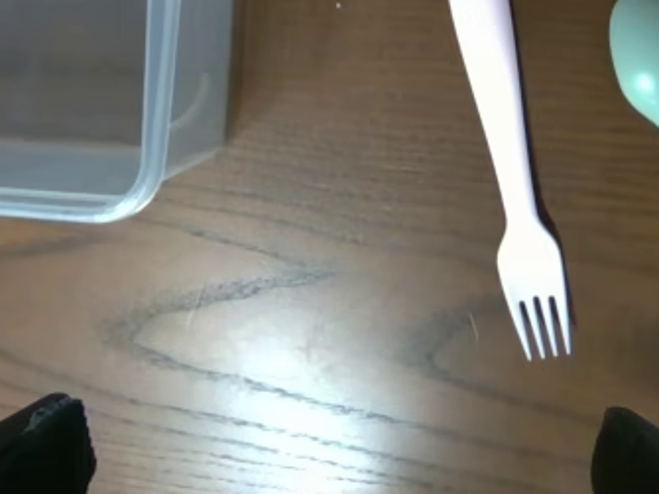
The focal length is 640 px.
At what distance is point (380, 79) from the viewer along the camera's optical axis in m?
0.26

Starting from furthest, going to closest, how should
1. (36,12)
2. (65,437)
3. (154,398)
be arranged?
(154,398), (36,12), (65,437)

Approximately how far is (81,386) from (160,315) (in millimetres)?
57

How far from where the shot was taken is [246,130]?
0.27 metres

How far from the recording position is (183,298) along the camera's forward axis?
0.968 ft

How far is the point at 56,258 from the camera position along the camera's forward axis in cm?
30.1

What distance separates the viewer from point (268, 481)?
1.014ft

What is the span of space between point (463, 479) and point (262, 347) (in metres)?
0.11

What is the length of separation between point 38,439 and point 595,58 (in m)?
0.24

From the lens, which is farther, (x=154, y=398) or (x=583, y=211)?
(x=154, y=398)

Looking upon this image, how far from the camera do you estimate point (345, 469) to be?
11.87 inches

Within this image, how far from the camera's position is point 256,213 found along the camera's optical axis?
0.921 ft

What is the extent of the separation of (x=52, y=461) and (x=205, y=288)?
0.21 metres

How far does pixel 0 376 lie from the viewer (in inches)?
12.59

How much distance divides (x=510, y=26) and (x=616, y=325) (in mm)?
131

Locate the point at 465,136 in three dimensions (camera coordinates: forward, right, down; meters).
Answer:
(0.260, 0.056, -0.045)

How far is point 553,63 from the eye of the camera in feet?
0.81

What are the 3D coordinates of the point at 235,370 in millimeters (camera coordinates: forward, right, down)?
(299, -44, 57)

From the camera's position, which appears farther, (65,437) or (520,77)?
(520,77)

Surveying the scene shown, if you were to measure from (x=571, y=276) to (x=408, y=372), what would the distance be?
0.267 ft

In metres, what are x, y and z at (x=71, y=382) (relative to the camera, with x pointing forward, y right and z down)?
(0.314, -0.125, 0.066)

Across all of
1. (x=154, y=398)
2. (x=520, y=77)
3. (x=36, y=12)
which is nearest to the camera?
(x=520, y=77)
